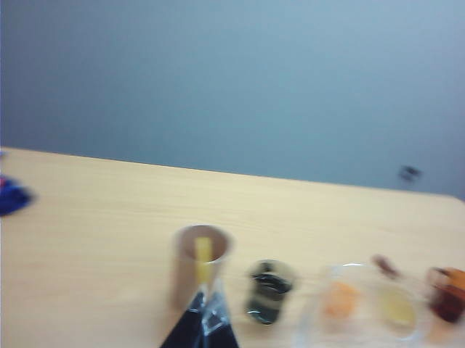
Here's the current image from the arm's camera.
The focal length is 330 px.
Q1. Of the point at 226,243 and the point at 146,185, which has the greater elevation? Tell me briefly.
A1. The point at 226,243 is higher.

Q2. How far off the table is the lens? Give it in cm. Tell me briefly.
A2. It's 35.4 cm up.

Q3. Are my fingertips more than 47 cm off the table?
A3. no

